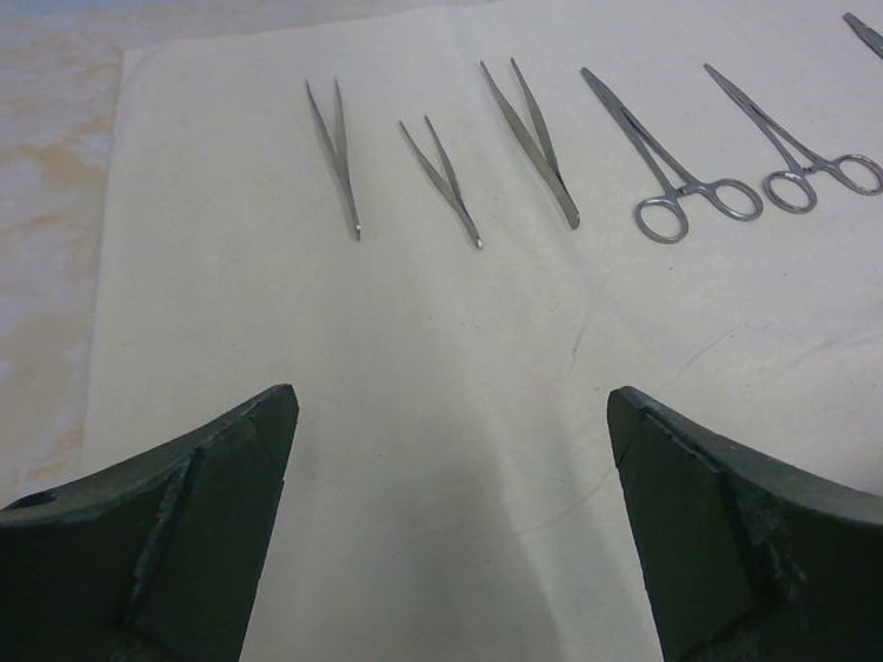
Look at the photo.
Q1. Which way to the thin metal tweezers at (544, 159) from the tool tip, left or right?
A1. right

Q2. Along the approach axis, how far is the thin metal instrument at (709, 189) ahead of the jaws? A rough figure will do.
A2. 0.15 m

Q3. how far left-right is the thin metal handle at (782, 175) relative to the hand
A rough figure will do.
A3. 0.18 m to the right

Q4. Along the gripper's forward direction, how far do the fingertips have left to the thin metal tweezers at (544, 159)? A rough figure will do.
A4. 0.18 m

